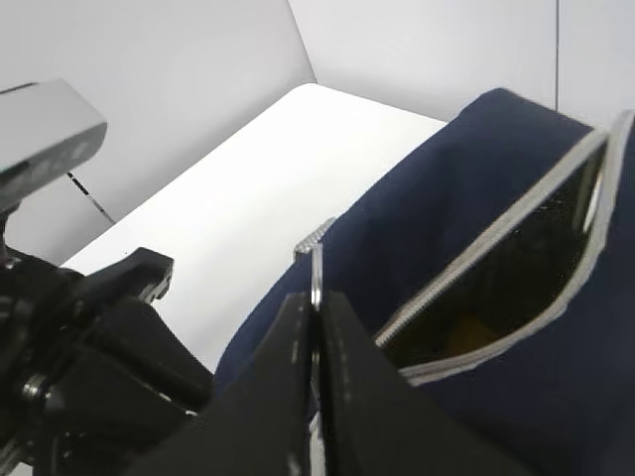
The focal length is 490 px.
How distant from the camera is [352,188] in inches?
22.24

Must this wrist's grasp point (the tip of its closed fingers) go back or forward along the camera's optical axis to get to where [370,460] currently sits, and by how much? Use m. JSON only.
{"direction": "back", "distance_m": 0.064}

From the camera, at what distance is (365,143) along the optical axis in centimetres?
61.5

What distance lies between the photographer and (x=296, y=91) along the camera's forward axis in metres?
0.771

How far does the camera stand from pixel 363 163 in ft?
1.931

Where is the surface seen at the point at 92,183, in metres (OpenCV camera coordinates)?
(-0.313, -0.049, 0.675)

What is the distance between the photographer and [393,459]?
58mm

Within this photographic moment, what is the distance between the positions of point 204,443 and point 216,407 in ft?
0.033

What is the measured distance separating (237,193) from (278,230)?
0.109 m

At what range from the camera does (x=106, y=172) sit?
26.73 inches

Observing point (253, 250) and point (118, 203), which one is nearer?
point (253, 250)

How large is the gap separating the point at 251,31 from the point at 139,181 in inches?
10.77

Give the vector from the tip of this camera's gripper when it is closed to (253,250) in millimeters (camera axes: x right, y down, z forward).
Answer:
(-74, 10, 430)

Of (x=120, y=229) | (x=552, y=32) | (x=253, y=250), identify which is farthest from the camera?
(x=120, y=229)

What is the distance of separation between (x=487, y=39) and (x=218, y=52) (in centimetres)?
37.5

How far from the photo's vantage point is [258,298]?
19.57 inches

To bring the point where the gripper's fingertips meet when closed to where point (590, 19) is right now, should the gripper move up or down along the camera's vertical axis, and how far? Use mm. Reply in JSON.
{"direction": "up", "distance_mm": 194}

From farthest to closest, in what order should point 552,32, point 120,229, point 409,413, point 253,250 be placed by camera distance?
point 120,229 > point 253,250 > point 552,32 > point 409,413

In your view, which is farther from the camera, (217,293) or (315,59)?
(315,59)

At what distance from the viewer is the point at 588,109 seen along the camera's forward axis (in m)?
0.470

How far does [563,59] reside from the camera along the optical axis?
1.497 feet

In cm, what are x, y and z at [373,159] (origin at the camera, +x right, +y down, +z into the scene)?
(6.4, -7.3, 58.8)

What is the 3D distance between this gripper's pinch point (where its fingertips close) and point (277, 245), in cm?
42.4

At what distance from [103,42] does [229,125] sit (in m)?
0.210

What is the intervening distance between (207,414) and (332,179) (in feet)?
1.724

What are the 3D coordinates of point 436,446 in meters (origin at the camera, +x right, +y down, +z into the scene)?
(0.014, 0.028, 0.061)

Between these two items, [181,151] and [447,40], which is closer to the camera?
[447,40]
